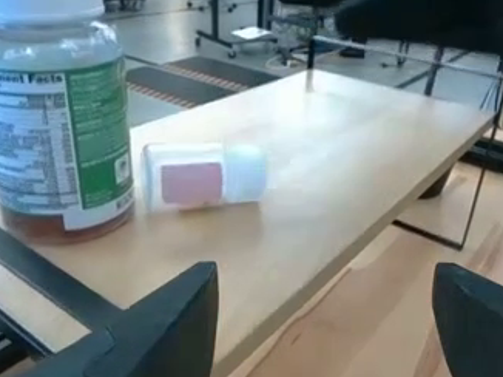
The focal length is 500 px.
Prompt: Is the bottle at pixel column 42, row 53 left or right of the gripper, and by how much? (Unit: cm) Roughly is fine. Write numbers in words.
Response: ten centimetres left

Prompt: What is the forward (approach-axis) distance from the jaw tips to the bottle at pixel column 42, row 53? (Unit: cm) Roughly is fine. Write numbers in words.
Response: ten centimetres

